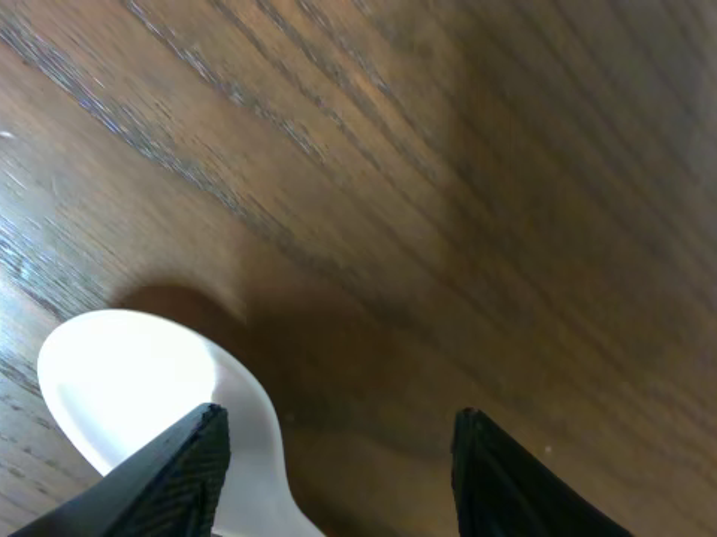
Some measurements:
The spoon near x=130, y=370 closer than 27 millimeters to the fingertips? True or false?
false
